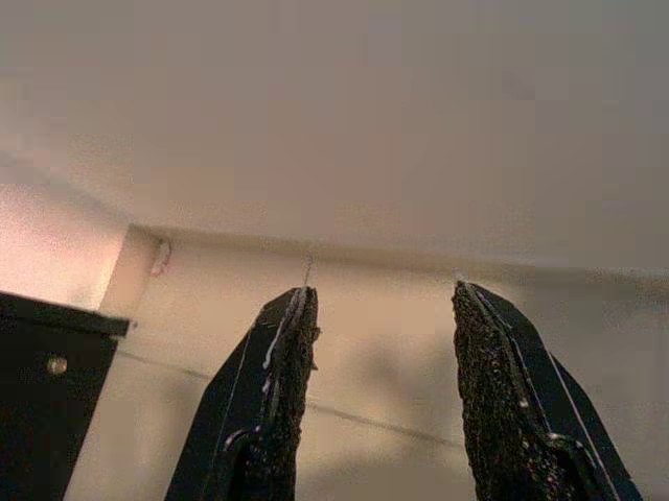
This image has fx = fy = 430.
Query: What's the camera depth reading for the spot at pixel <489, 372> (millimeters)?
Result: Approx. 82 millimeters.
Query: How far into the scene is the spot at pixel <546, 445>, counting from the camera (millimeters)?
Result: Approx. 64 millimeters.
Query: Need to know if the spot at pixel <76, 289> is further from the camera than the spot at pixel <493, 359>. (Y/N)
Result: Y.
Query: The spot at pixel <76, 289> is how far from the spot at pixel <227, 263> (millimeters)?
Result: Approx. 286 millimeters.
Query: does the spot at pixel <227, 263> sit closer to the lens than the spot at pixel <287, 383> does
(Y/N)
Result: N.
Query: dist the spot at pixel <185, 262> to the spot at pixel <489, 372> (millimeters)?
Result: Approx. 944 millimeters.
